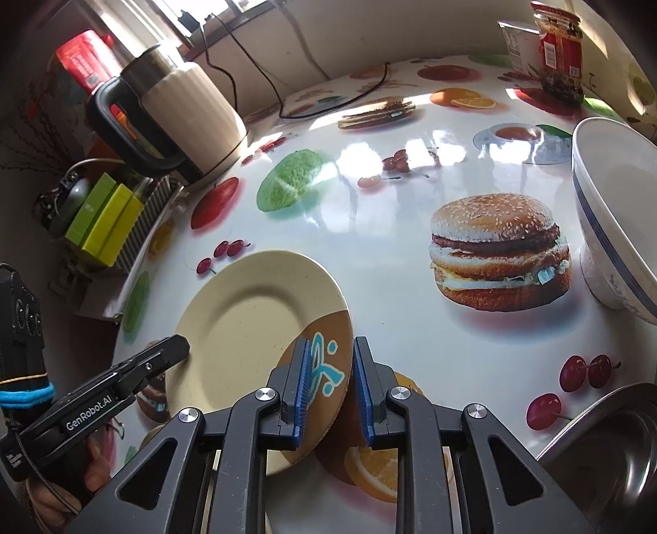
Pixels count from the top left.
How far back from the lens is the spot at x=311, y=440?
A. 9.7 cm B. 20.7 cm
A.
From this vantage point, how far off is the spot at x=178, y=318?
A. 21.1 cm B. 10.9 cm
A.
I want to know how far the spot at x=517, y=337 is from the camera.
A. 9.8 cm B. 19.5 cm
A.
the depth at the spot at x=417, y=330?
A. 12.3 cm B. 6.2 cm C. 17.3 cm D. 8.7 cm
A.
